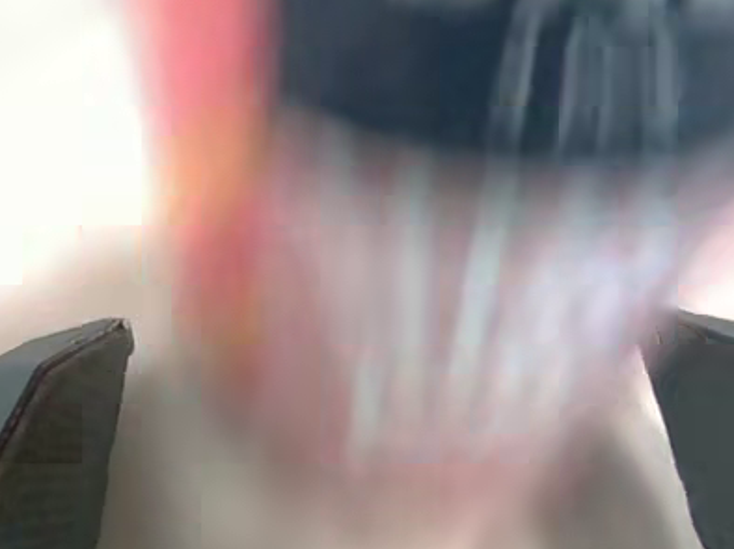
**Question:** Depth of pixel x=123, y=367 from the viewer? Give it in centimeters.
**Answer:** 8.3 cm

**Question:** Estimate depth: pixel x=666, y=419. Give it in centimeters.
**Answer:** 8.4 cm

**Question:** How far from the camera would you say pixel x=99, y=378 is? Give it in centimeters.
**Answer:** 8.3 cm

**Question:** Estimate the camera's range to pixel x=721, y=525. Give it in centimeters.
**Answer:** 8.1 cm

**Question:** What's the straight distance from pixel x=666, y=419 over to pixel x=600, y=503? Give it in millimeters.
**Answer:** 15 mm

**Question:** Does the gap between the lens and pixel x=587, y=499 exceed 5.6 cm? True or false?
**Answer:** true

